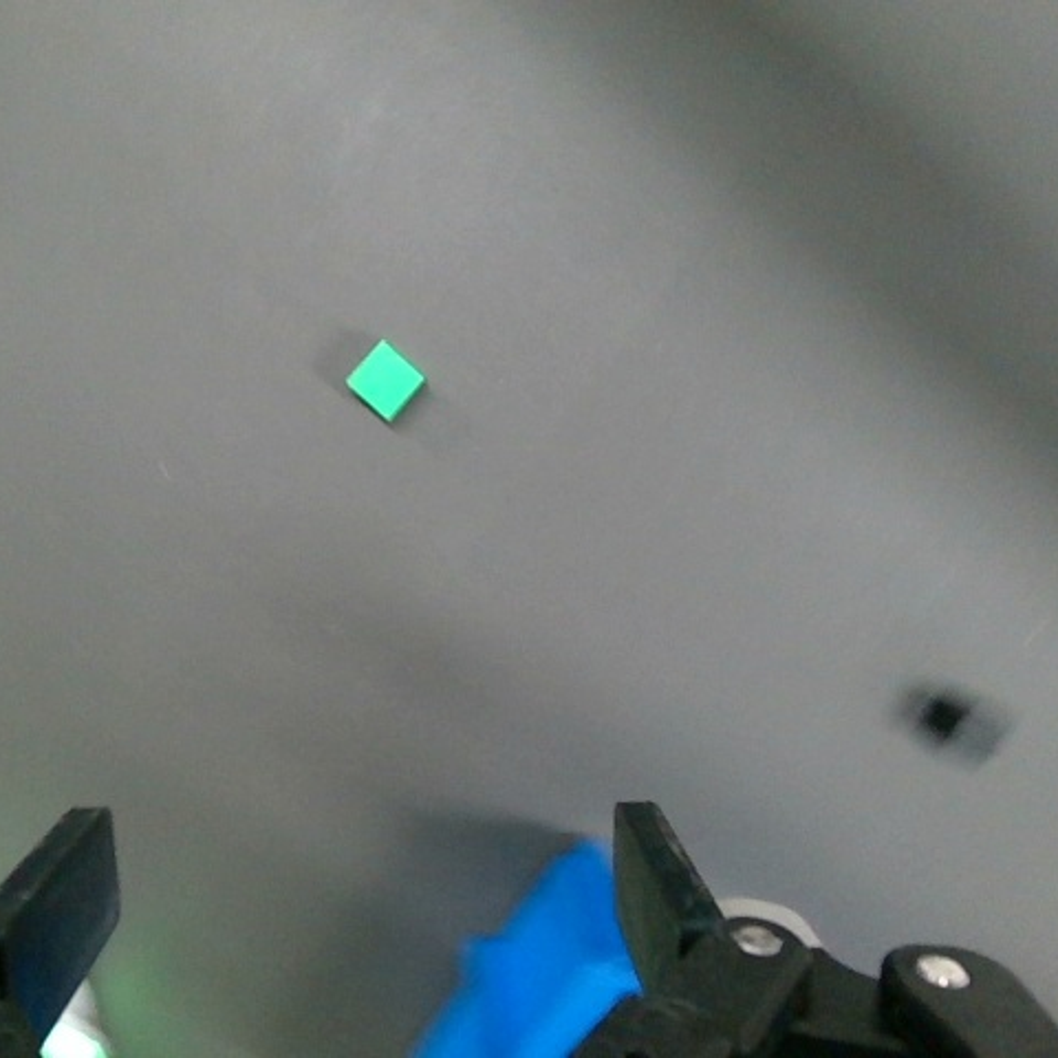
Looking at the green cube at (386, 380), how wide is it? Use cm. around 4.0 cm
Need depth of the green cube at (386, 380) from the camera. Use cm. around 55.8 cm
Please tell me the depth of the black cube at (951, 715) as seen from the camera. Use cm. around 61.8 cm
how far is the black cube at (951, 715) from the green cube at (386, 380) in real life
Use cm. around 47.4 cm
